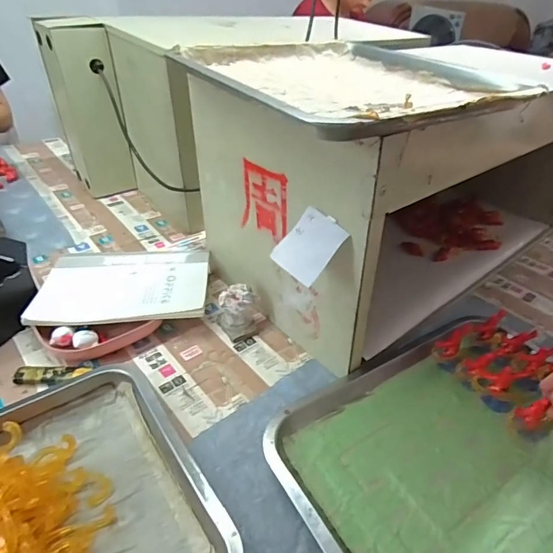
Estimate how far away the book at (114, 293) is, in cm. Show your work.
Endpoints: (37, 292), (207, 287)
Actual size ≈ 21.4 cm
Size in the image = √((207 − 37)² + (292 − 287)²) = 170 px
Focal length ≈ 420 px
Depth = focal length × actual size ÷ size in the image = 420 × 21.4 ÷ 170 = 52.9 cm
